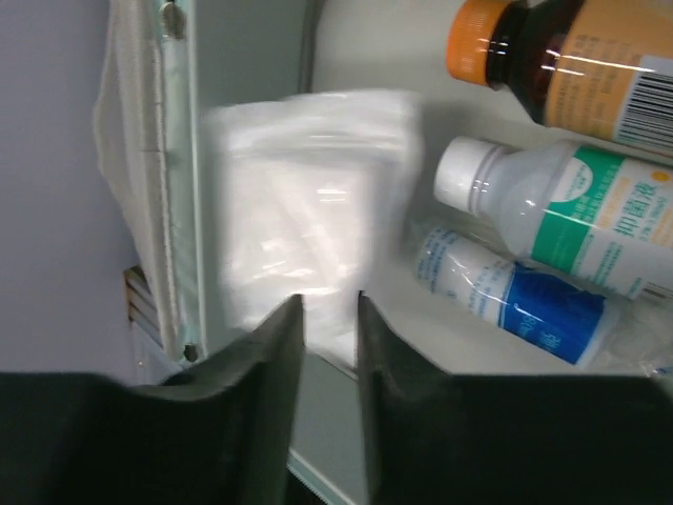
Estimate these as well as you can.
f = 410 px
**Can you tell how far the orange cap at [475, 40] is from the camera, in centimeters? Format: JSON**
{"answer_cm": 13.8}

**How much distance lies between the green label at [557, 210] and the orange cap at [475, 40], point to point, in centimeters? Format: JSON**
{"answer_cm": 6.3}

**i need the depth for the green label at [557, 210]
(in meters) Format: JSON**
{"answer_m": 0.132}

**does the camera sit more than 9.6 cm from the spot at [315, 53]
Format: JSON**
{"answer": true}

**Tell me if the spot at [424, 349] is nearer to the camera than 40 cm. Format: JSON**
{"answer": true}

